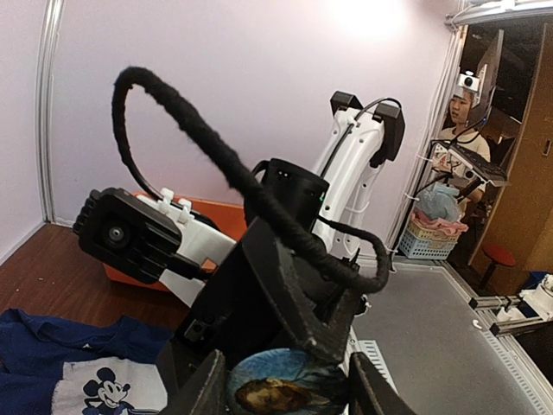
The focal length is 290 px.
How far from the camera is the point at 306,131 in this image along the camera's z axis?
2.218ft

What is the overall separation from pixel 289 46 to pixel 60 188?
715 millimetres

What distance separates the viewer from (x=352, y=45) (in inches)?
23.38

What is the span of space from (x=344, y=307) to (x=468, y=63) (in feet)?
2.657

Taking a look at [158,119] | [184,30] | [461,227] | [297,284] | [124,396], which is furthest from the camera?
[461,227]

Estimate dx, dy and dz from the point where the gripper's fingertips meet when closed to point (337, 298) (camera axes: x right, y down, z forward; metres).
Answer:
(0.023, -0.016, 0.031)

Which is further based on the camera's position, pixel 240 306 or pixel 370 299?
pixel 370 299

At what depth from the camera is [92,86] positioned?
1.846 ft

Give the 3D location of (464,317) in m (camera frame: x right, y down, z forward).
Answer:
(0.477, 0.269, 0.635)

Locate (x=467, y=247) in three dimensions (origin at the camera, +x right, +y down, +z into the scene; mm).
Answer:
(2001, 347, 2718)

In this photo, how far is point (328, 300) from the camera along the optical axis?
132 mm

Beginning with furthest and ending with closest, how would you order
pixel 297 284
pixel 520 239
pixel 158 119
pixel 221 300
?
pixel 520 239 > pixel 158 119 > pixel 221 300 > pixel 297 284

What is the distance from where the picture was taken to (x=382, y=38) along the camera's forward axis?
23.18 inches

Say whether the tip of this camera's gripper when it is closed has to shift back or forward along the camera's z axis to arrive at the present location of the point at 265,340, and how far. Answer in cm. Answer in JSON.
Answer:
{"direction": "forward", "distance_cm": 5.3}

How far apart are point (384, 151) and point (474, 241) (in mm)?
2942

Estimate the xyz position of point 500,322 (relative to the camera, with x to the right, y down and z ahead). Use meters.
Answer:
(0.585, 0.289, 0.597)

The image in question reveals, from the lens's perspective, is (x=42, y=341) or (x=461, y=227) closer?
(x=42, y=341)

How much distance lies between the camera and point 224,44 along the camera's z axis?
0.570 metres

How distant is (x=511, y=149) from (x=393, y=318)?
2.839m

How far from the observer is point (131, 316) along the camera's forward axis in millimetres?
456

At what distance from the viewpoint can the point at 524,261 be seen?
6.194 feet

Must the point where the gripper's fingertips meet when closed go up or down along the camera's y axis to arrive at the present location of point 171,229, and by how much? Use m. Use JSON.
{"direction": "up", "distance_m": 0.046}

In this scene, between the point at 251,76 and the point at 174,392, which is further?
the point at 251,76

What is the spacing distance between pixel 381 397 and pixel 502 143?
11.209ft

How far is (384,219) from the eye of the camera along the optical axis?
31.37 inches

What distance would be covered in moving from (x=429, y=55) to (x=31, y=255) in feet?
3.590

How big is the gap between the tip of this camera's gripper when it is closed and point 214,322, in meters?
0.065
